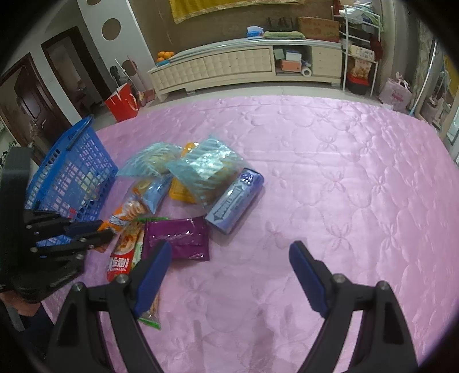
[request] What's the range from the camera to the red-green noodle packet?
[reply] 17.8 cm.
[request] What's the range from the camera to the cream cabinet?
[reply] 116.2 cm.
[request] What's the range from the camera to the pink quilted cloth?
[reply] 18.3 cm.
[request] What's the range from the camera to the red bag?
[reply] 125.3 cm.
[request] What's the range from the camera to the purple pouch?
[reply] 18.3 cm.
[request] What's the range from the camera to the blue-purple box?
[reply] 18.5 cm.
